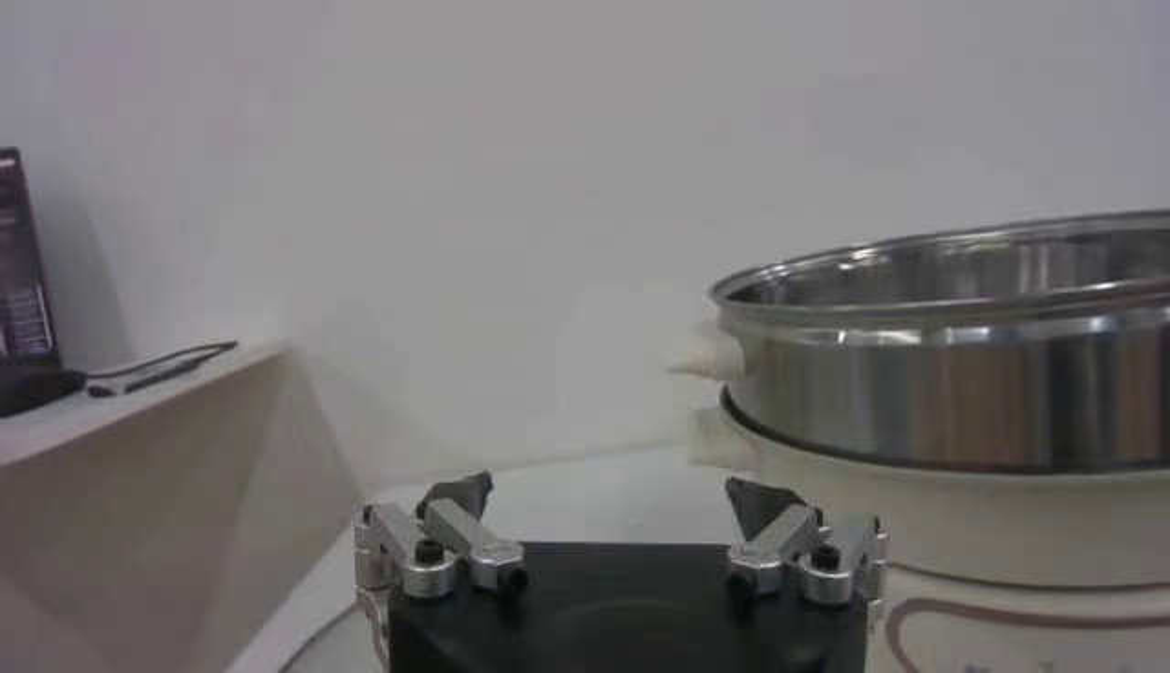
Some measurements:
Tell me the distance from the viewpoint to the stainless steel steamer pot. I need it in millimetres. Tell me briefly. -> Around 223 millimeters.
